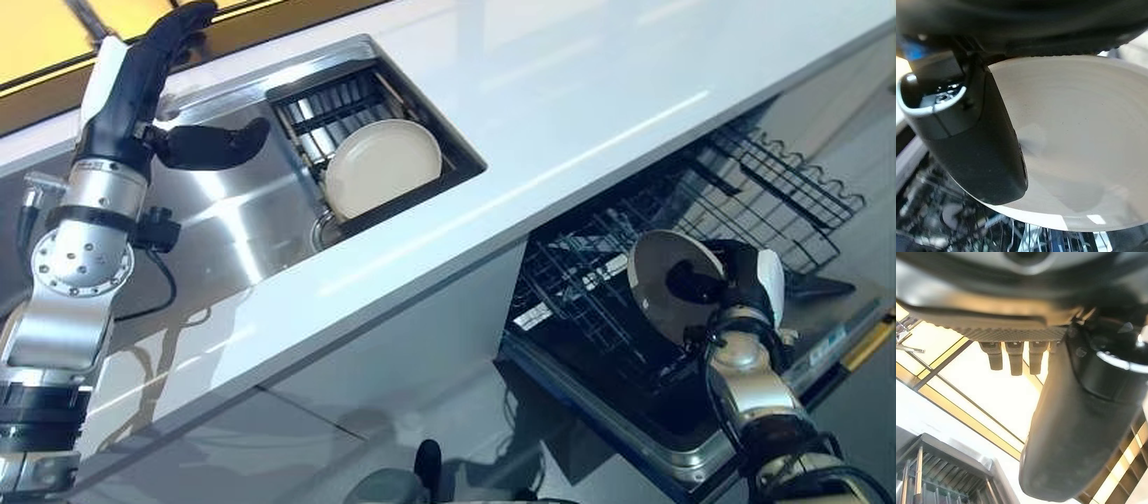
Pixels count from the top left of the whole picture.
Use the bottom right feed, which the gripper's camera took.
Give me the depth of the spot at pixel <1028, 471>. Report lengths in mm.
84
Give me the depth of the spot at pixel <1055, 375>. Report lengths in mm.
62
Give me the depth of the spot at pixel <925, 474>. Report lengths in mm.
349
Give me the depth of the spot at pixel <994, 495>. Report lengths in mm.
399
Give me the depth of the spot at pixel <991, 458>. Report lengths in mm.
472
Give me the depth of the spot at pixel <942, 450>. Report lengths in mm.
369
